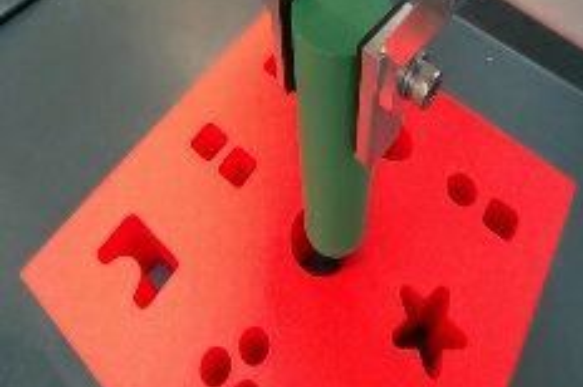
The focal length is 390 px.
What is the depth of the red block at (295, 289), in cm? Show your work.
True size ≈ 23.8 cm
Edges: (90, 201), (510, 382)
Apparent size = √((510 - 90)² + (382 - 201)²) = 457 px
Distance from the camera = focal length × true size / apparent size = 390 × 23.8 / 457 = 20.3 cm
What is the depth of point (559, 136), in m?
0.315
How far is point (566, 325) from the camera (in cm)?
25.2
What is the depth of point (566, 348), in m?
0.245
